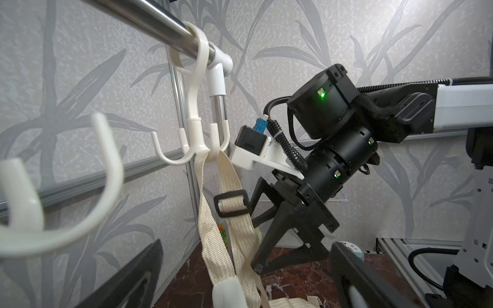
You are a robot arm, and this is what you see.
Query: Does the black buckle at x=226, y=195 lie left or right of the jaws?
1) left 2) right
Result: 1)
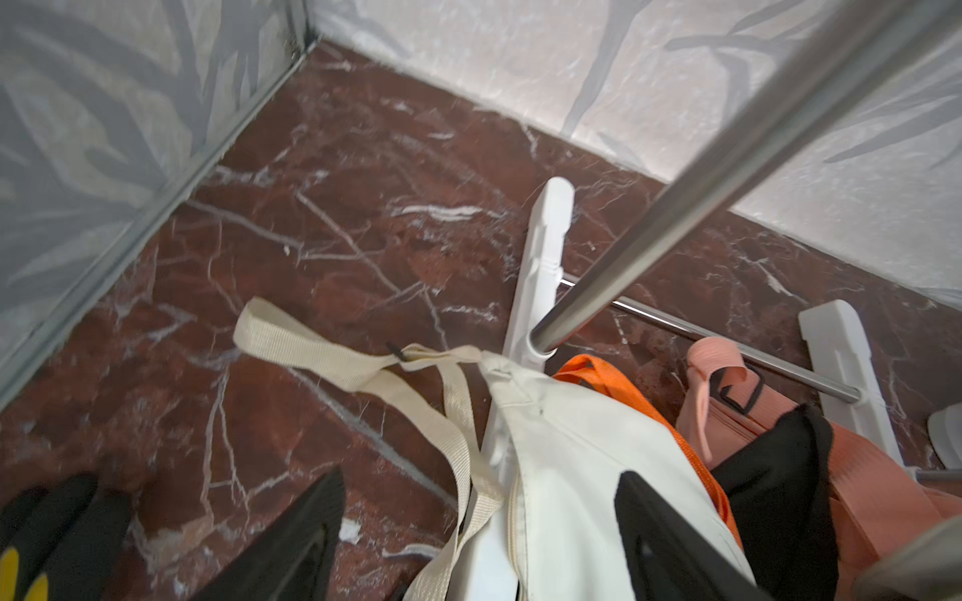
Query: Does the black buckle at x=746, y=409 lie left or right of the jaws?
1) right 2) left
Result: 1)
